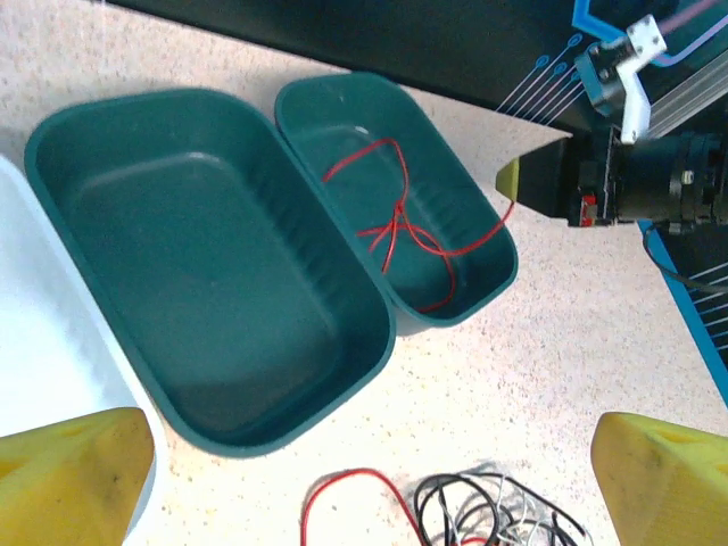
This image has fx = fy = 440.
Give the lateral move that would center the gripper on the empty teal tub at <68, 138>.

left 19.1 cm

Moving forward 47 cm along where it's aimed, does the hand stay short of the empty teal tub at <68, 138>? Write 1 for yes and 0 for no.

0

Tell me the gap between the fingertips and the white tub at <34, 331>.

about 26.4 cm

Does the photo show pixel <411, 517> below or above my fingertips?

below

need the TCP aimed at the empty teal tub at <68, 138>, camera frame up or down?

up

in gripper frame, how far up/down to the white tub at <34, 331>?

down 7.9 cm

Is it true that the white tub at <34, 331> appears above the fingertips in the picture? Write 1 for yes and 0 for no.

1

